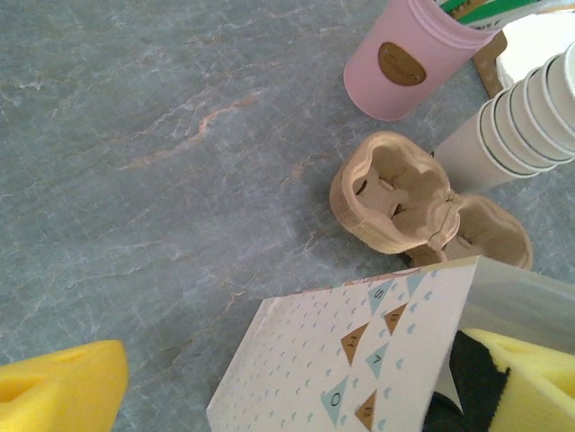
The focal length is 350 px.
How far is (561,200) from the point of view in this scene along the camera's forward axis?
50.5 centimetres

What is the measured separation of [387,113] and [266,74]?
15.7 centimetres

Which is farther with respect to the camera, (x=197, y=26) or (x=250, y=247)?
(x=197, y=26)

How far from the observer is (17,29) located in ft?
1.165

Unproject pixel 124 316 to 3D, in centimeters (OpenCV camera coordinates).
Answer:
(-14.2, 8.9, 31.4)

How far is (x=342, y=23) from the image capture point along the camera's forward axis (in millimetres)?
479

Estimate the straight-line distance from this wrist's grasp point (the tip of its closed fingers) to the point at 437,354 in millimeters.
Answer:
41

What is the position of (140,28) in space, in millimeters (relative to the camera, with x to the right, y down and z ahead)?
(-160, -212, 393)

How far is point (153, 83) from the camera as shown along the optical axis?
380mm

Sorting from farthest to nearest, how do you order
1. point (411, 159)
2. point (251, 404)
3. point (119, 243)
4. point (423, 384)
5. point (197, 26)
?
1. point (197, 26)
2. point (411, 159)
3. point (119, 243)
4. point (251, 404)
5. point (423, 384)

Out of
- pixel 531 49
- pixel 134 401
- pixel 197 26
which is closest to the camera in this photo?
pixel 134 401

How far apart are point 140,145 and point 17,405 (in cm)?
33.1

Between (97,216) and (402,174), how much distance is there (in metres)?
0.304

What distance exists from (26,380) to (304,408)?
0.347ft

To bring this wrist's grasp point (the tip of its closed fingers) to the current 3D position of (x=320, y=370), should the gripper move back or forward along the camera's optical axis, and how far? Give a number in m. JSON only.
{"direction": "forward", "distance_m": 0.059}

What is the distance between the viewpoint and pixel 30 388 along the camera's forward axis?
0.067 meters

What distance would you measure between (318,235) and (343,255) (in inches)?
1.39

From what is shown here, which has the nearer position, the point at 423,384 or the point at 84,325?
the point at 423,384

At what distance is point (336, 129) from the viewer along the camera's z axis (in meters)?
0.430

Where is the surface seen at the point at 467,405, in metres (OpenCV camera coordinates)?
(0.045, 0.046, 0.086)

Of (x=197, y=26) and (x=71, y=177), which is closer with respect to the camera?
(x=71, y=177)

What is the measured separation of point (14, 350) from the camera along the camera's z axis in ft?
0.937

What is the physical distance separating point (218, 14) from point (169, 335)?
0.370m

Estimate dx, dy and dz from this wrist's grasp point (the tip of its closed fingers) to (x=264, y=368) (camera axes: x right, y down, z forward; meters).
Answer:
(-0.013, 0.061, 0.130)

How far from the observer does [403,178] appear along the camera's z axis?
372 mm

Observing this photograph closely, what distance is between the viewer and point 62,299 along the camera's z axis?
304mm

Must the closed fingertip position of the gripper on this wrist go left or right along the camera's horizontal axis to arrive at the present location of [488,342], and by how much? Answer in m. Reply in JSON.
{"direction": "right", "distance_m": 0.045}
